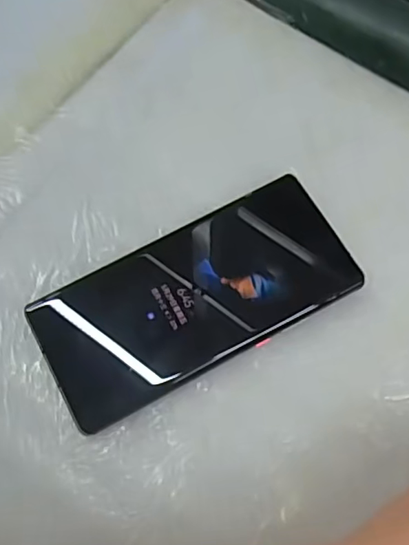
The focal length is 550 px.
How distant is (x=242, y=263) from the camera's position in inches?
11.07

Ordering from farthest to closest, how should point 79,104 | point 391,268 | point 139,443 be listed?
point 79,104, point 391,268, point 139,443

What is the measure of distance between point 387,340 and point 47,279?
17.5 cm

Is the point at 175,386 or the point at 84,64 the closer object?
the point at 175,386

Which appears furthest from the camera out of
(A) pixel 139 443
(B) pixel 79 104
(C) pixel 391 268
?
(B) pixel 79 104

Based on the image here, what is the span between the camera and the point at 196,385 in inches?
10.49

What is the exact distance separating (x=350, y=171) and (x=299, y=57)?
0.267ft

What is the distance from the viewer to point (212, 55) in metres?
0.342

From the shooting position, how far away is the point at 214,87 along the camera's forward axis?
333mm

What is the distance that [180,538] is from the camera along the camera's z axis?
240mm

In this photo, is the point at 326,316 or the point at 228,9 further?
the point at 228,9

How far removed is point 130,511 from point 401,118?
25.6 cm

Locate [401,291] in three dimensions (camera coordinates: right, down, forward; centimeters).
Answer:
(10.1, 1.0, 28.4)

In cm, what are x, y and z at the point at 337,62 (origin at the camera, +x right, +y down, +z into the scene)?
(7.9, -12.5, 33.7)

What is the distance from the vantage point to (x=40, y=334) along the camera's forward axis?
0.878 feet

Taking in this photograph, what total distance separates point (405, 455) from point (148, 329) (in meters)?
0.136

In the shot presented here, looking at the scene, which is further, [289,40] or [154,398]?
[289,40]

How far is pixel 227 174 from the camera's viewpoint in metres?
0.311

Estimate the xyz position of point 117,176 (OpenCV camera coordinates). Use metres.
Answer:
(-0.049, -0.054, 0.313)

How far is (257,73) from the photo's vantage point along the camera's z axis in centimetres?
33.4

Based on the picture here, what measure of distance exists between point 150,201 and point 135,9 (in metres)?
0.139

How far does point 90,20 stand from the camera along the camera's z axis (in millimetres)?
357

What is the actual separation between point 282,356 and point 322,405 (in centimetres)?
3.0
